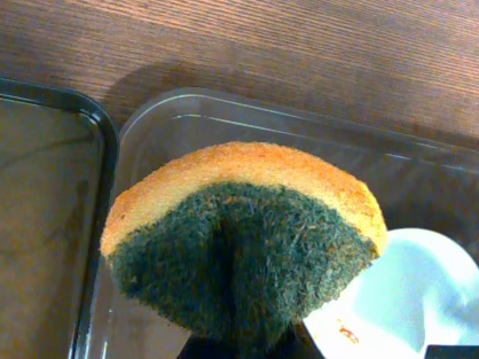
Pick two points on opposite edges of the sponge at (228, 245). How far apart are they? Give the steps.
True size ~ 4.5 cm
Edge pixels: (160, 314), (316, 158)
Size in pixels = sqrt((316 - 160)**2 + (314 - 158)**2) = 221 px
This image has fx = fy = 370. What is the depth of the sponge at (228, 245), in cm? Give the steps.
Distance = focal length * true size / size in pixels = 370 * 4.5 / 221 = 7.5 cm
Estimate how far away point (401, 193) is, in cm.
29.1
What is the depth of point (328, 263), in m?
0.073
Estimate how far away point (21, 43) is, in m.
0.203
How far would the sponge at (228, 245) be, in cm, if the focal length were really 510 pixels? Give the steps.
Distance = focal length * true size / size in pixels = 510 * 4.5 / 221 = 10.4 cm
